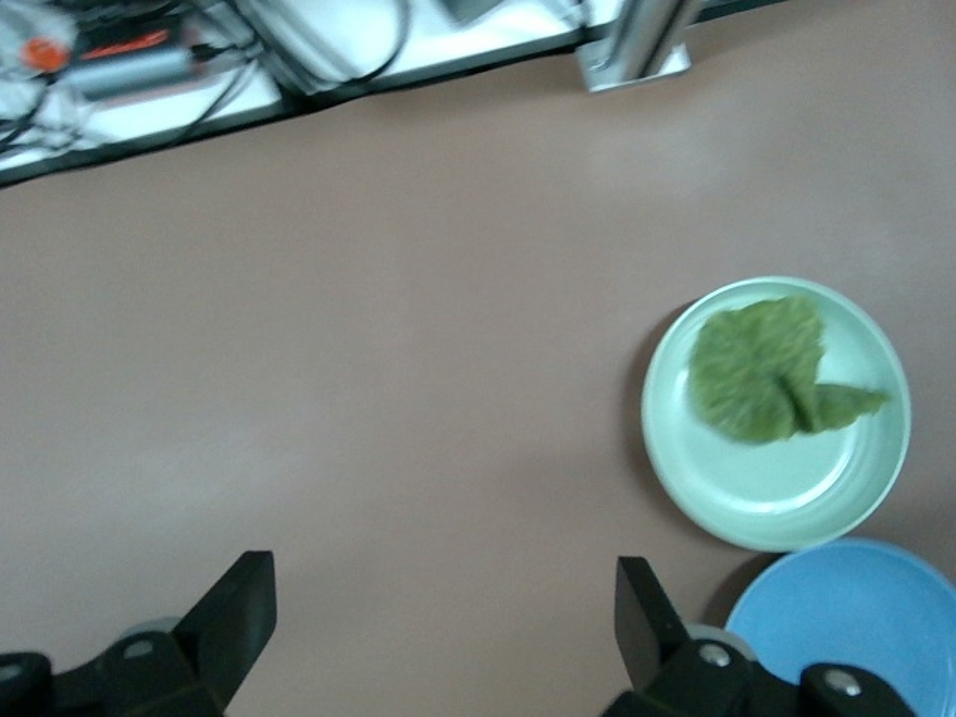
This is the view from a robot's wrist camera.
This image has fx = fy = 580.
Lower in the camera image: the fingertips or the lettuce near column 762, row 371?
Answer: the fingertips
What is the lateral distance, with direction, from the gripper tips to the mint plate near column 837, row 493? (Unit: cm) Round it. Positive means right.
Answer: 28
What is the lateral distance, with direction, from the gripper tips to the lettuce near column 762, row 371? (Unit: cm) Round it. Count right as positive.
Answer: 22
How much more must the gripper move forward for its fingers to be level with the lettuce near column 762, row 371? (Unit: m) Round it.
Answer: 0.28
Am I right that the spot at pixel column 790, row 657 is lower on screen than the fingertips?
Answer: yes
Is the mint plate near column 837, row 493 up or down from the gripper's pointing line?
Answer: down
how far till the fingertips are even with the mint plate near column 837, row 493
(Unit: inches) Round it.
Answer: 10
